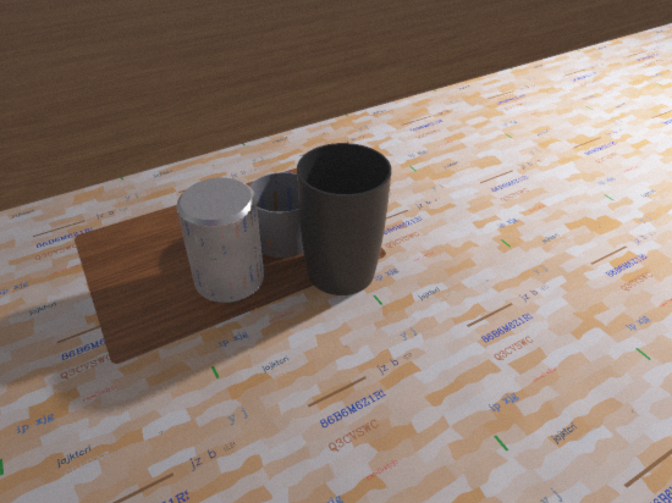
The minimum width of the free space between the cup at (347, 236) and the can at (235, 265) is 0.040 meters.
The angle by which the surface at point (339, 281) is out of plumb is 6 deg.
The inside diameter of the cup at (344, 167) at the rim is 0.083 meters.
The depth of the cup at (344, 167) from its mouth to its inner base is 0.132 meters.
